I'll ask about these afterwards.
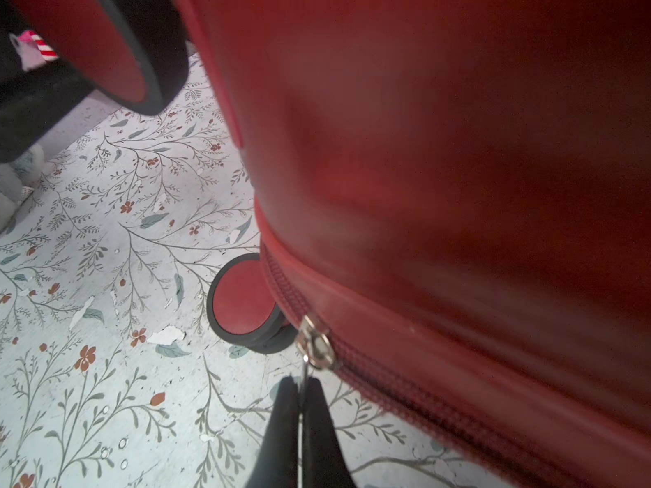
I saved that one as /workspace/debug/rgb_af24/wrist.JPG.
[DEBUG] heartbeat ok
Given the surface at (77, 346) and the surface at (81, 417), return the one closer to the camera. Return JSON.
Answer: {"answer": "surface at (81, 417)"}
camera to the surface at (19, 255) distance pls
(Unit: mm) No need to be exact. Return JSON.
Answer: {"answer_mm": 290}
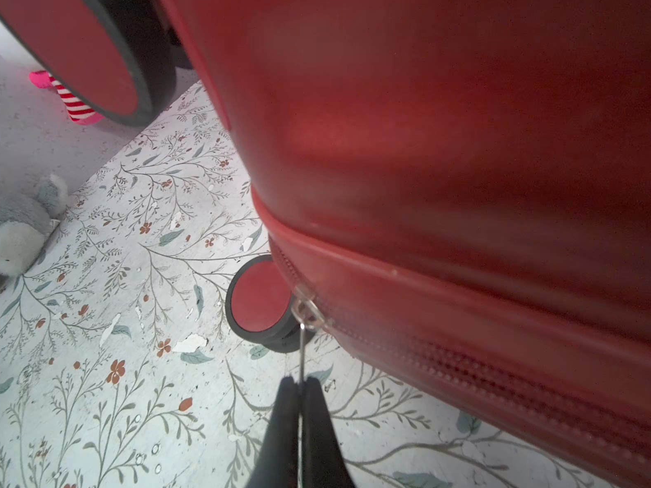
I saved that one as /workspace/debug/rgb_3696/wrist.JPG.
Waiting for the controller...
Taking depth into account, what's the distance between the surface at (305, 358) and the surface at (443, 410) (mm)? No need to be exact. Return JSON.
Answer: {"answer_mm": 89}
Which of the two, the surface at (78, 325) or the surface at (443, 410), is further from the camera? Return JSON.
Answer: {"answer": "surface at (78, 325)"}
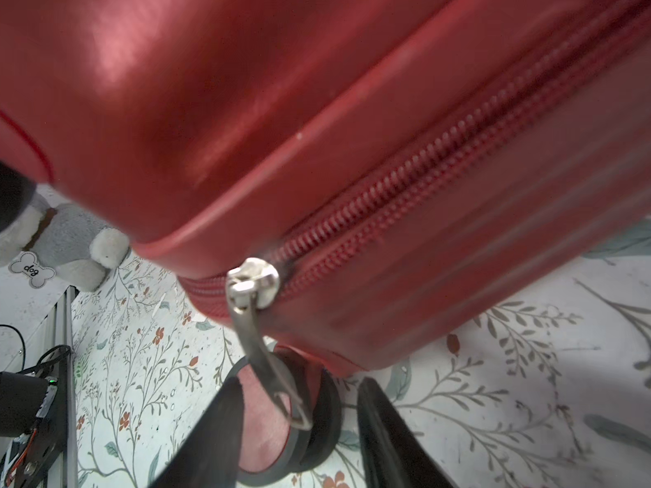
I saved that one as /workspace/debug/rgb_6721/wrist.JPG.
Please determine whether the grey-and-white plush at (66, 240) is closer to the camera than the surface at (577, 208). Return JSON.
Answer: {"answer": false}
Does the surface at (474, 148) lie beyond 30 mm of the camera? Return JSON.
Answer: {"answer": true}
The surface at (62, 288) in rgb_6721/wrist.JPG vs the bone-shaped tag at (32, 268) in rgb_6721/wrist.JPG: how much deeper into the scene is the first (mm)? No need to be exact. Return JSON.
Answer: {"answer_mm": 179}
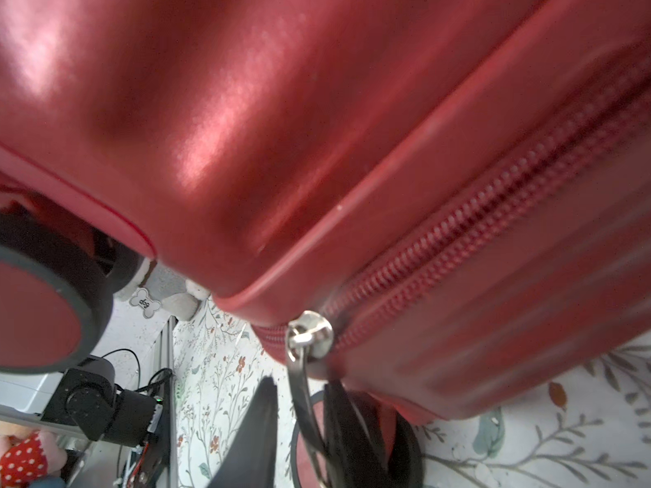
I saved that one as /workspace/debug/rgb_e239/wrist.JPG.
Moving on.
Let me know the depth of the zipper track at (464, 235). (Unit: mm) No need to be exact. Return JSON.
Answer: {"answer_mm": 63}
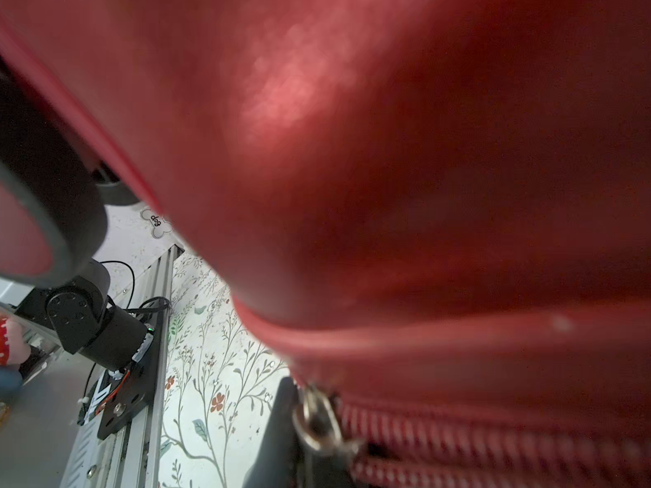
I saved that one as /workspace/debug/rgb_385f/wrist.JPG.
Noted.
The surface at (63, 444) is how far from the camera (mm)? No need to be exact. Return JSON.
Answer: {"answer_mm": 319}
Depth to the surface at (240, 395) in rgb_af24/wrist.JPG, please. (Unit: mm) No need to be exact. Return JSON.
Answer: {"answer_mm": 187}
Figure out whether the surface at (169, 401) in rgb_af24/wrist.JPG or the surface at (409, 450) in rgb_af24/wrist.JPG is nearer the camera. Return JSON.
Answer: {"answer": "surface at (409, 450) in rgb_af24/wrist.JPG"}
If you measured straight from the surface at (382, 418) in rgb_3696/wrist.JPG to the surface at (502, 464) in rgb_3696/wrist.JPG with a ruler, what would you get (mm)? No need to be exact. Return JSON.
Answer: {"answer_mm": 60}
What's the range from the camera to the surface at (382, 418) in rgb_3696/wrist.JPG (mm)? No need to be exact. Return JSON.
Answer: {"answer_mm": 172}
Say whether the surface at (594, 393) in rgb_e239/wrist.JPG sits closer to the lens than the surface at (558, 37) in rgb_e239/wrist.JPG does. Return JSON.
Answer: {"answer": false}
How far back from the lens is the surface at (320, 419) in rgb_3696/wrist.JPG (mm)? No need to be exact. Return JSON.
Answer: {"answer_mm": 75}
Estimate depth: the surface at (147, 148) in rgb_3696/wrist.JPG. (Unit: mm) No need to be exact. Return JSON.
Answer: {"answer_mm": 450}
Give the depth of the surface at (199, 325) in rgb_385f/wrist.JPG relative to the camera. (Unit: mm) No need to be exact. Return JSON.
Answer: {"answer_mm": 341}
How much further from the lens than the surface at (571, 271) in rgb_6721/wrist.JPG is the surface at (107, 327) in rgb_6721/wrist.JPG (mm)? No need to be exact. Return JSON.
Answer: {"answer_mm": 227}
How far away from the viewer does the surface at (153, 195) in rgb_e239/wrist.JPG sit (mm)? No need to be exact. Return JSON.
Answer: {"answer_mm": 55}
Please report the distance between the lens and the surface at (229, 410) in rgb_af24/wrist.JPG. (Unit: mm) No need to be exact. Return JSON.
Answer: {"answer_mm": 182}
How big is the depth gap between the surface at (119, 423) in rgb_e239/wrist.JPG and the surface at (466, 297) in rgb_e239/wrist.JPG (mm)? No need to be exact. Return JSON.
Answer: {"answer_mm": 292}
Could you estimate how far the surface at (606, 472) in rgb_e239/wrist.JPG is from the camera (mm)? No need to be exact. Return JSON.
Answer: {"answer_mm": 116}
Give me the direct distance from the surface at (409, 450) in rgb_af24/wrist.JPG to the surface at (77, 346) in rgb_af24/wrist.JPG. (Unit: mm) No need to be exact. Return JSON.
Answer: {"answer_mm": 267}
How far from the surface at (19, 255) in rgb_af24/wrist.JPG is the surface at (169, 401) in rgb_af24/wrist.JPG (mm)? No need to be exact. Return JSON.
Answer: {"answer_mm": 282}
